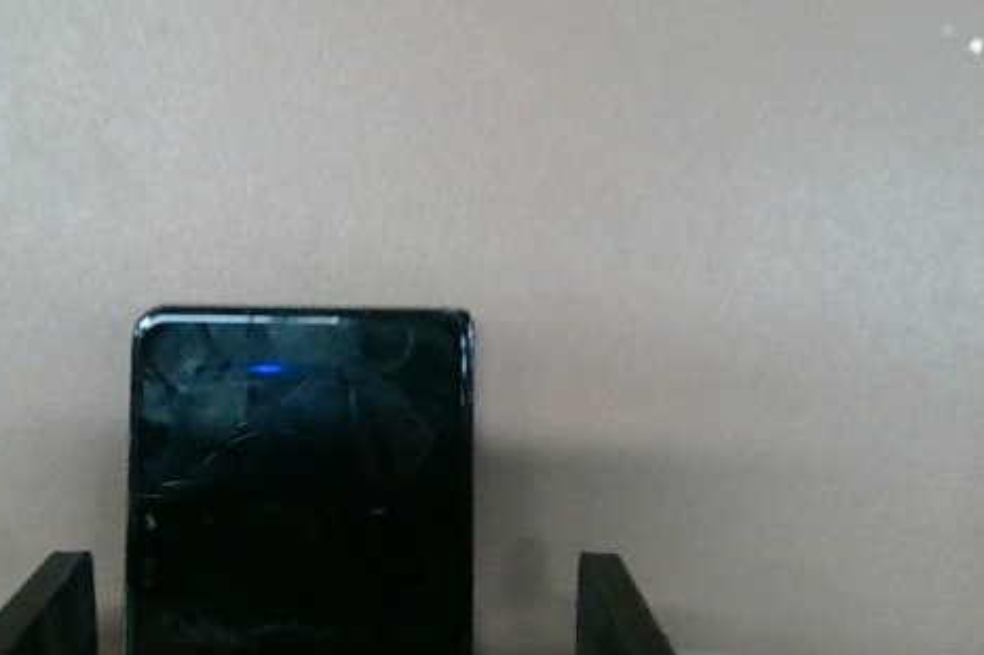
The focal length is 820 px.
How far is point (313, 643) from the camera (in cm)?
15.5
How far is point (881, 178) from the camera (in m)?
0.199
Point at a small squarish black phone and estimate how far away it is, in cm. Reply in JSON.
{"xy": [300, 565], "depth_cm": 15.6}
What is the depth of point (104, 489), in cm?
17.3
